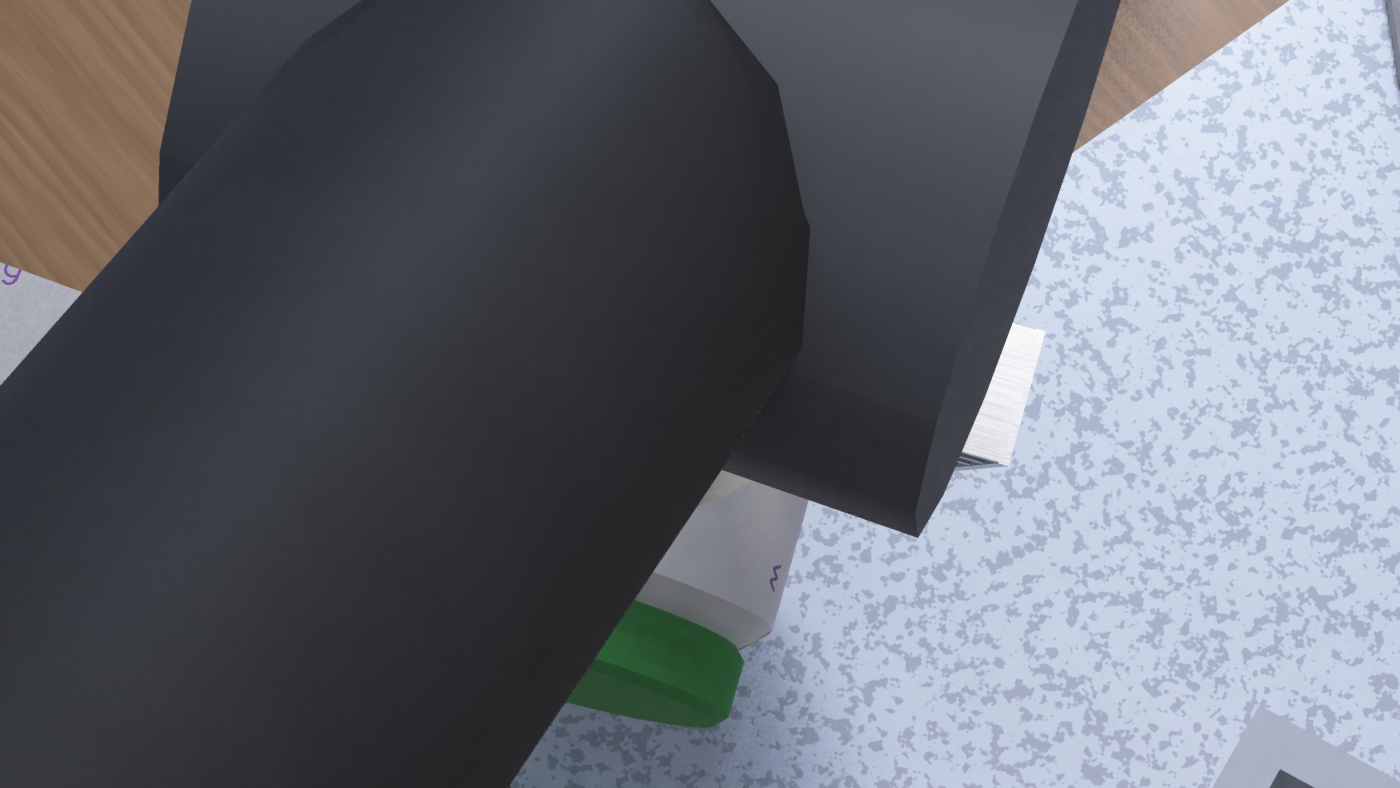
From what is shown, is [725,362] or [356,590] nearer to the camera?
[356,590]

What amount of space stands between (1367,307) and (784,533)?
0.580 feet

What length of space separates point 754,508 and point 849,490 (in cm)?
29.0

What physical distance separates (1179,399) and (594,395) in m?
0.502

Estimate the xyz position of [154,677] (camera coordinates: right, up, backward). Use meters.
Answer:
(-0.058, -0.030, -0.585)

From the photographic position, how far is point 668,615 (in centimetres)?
101.7

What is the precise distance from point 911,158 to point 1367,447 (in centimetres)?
45.3

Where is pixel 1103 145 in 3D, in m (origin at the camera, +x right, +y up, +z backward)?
(0.085, 0.053, -1.167)

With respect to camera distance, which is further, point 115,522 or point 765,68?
point 765,68

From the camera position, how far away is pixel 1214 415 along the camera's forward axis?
45.04 inches

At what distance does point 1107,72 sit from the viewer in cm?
117.5

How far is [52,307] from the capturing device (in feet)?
3.659

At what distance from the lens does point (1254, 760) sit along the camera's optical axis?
40.78 inches

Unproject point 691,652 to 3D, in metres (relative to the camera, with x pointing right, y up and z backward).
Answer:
(-0.002, -0.048, -1.021)

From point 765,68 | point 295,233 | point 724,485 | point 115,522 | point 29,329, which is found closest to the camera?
point 115,522

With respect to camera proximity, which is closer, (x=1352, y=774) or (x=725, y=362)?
(x=725, y=362)

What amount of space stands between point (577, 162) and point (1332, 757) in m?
0.398

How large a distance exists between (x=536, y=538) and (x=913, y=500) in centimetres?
10.4

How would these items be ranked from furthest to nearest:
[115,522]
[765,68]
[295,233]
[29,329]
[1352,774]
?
[29,329] → [1352,774] → [765,68] → [295,233] → [115,522]

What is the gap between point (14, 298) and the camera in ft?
3.661

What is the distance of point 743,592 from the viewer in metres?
1.025

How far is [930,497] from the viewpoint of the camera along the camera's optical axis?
753 mm

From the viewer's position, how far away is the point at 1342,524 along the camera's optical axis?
3.725 feet
